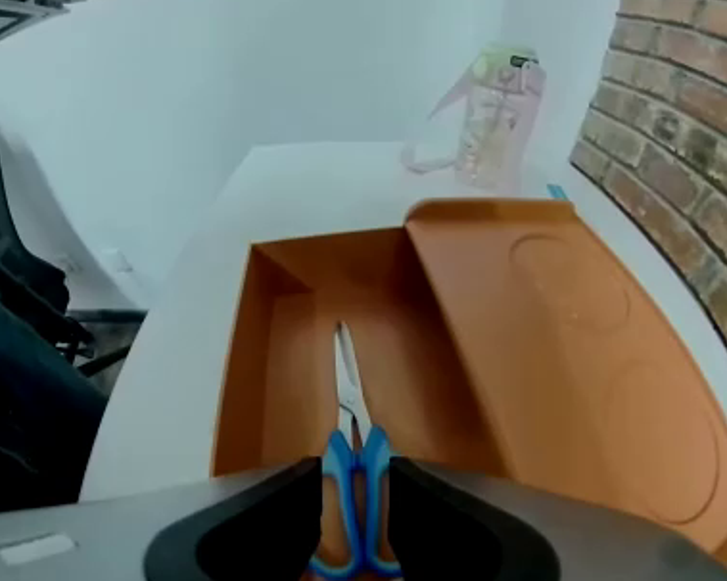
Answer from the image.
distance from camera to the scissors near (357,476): 13.9 centimetres
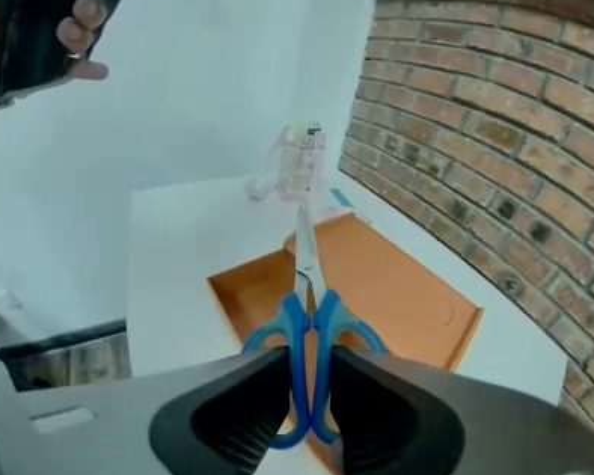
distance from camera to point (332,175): 69.1 centimetres
